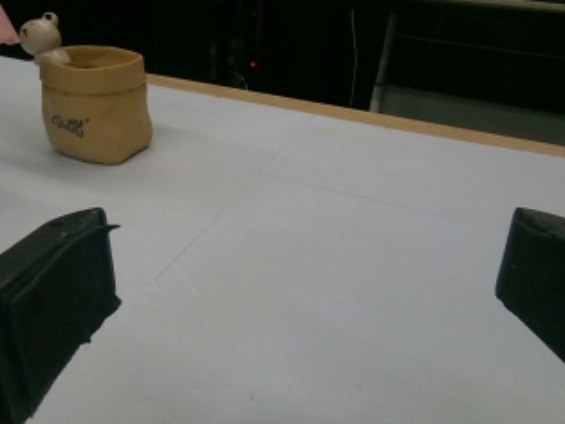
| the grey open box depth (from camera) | Not found. |
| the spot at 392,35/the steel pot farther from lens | Not in the image. |
